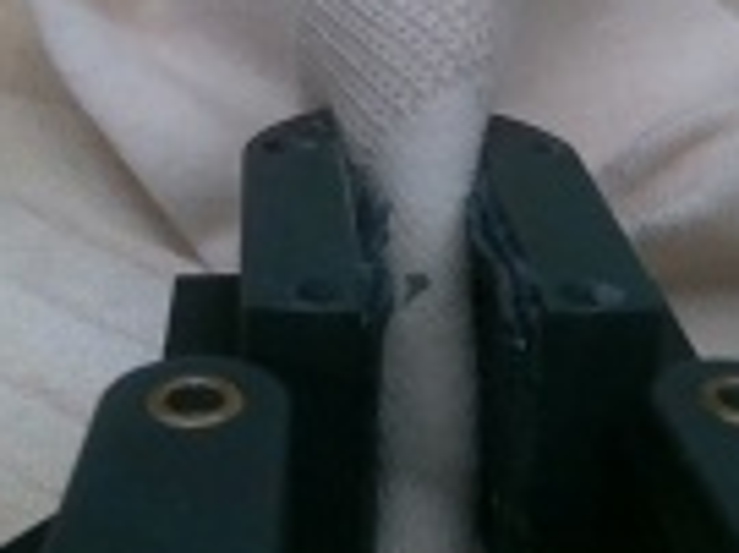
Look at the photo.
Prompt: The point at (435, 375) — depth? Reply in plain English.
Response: The depth of the point at (435, 375) is 8.7 centimetres.

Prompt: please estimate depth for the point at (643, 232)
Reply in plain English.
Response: In this image, the depth of the point at (643, 232) is roughly 9.3 centimetres.

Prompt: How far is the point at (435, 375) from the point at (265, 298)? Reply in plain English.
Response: The 3D distance between the point at (435, 375) and the point at (265, 298) comes to 1.7 centimetres.

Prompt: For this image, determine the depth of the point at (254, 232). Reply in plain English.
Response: Judging by eye, the point at (254, 232) is 8.2 centimetres from the camera.

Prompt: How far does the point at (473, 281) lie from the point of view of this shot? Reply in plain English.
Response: The point at (473, 281) appears at a camera distance of 8.6 centimetres.

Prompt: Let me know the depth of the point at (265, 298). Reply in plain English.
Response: The range from the camera to the point at (265, 298) is 7.5 centimetres.

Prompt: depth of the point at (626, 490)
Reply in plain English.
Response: In this image, the depth of the point at (626, 490) is roughly 7.6 centimetres.

